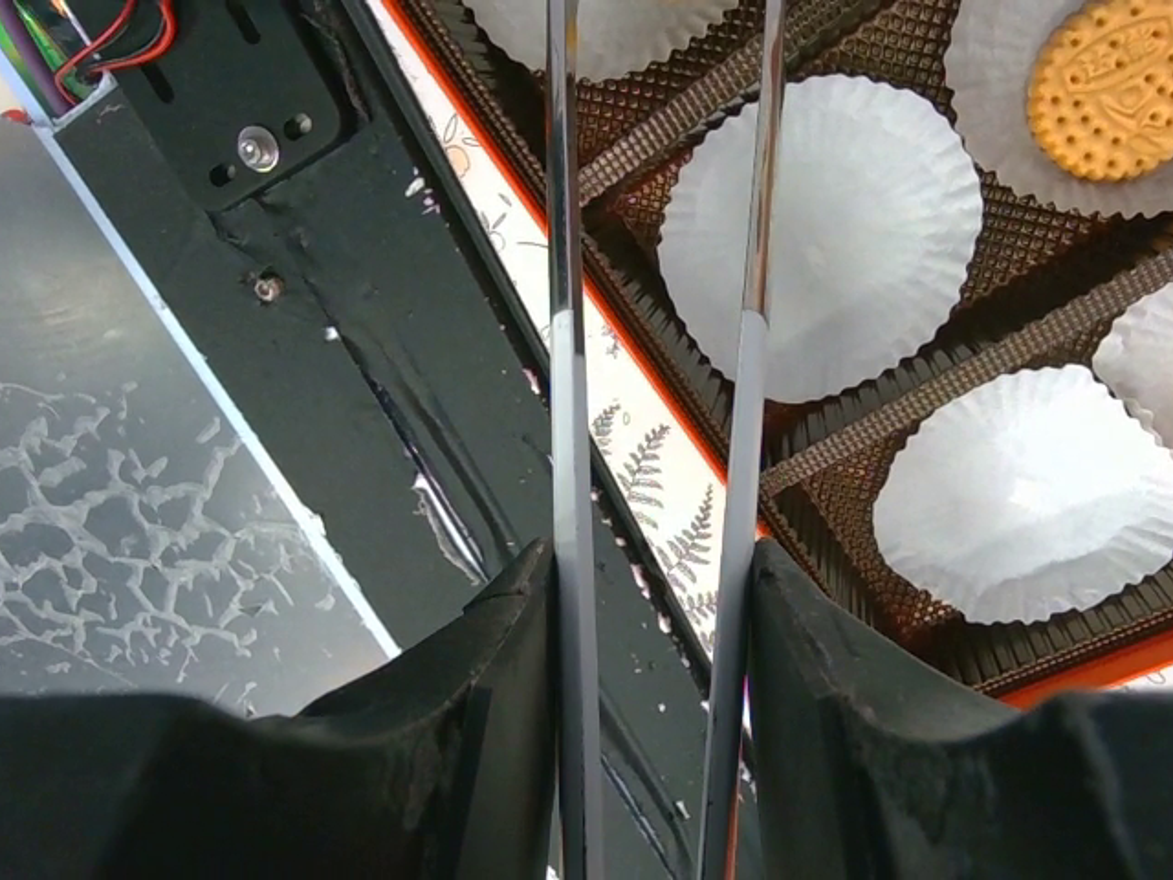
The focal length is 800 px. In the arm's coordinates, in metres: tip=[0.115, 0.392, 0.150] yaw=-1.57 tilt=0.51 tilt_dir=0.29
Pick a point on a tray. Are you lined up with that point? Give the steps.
Tray: pixel (1062, 270)
Where the gripper would land: (720, 370)
Error right in the picture ~ 0.099 m
Error up in the picture ~ 0.034 m
Picture right, in the arm's axes = (cos(yaw), sin(yaw)) = (cos(-1.57), sin(-1.57)) = (0.001, -1.000)
Picture up, in the arm's axes = (-sin(yaw), cos(yaw)) = (1.000, 0.001)
Move = error right * picture right + error up * picture up = 0.099 * (0.001, -1.000) + 0.034 * (1.000, 0.001) = (0.034, -0.099) m
New position = tip + move = (0.115, 0.392) + (0.034, -0.099) = (0.149, 0.293) m
Length of the move = sqrt(0.034**2 + (-0.099)**2) = 0.105 m
Lined up (within 0.02 m)? 0.105 >= 0.02, so no
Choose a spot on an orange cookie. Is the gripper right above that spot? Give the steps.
Orange cookie: pixel (1131, 59)
Where the gripper would land: (720, 370)
Error right in the picture ~ 0.110 m
Error up in the picture ~ 0.090 m
Picture right, in the arm's axes = (cos(yaw), sin(yaw)) = (cos(-1.57), sin(-1.57)) = (0.001, -1.000)
Picture up, in the arm's axes = (-sin(yaw), cos(yaw)) = (1.000, 0.001)
Move = error right * picture right + error up * picture up = 0.110 * (0.001, -1.000) + 0.090 * (1.000, 0.001) = (0.090, -0.110) m
New position = tip + move = (0.115, 0.392) + (0.090, -0.110) = (0.205, 0.282) m
Length of the move = sqrt(0.090**2 + (-0.110)**2) = 0.142 m
Lined up (within 0.02 m)? 0.142 >= 0.02, so no
